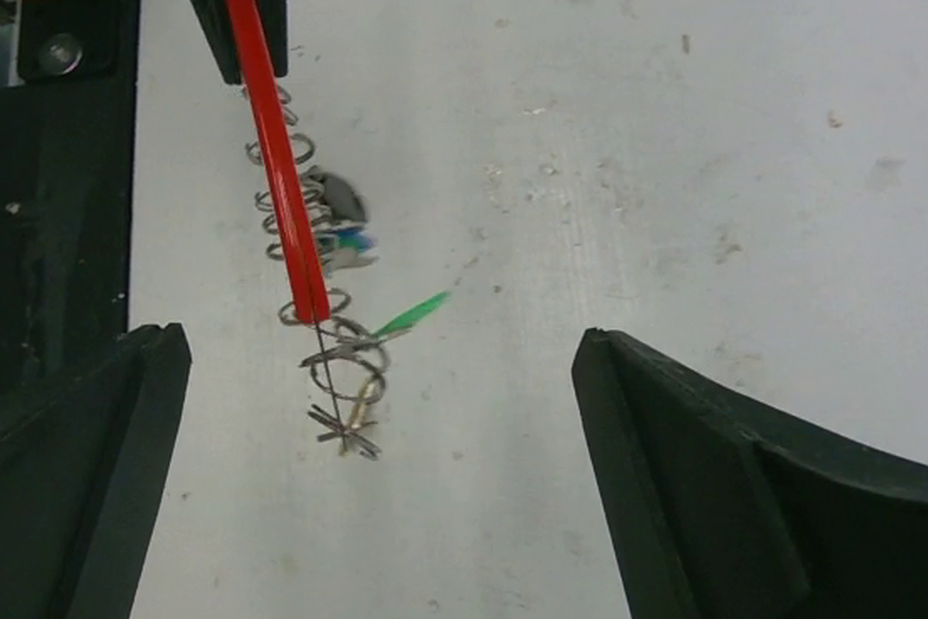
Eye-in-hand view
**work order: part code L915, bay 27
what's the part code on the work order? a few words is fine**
part code L915

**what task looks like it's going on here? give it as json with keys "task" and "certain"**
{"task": "possibly handling a red stick with metal rings around it over a pale surface", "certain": false}

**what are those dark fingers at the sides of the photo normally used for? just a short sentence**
they're used for grabbing and holding things.

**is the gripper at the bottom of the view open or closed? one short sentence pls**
the gripper is open, with its two dark fingers spread apart.

**Measured only along the gripper's pointing direction, how far away from the fingertips is the spot at pixel (343,421)? Give it in cm.**
About 11.2 centimeters.

**how far left or right do the fingers have to go to be in line with the spot at pixel (343,421)
Give it in cm.**
Close to 2.5 centimeters to the left.

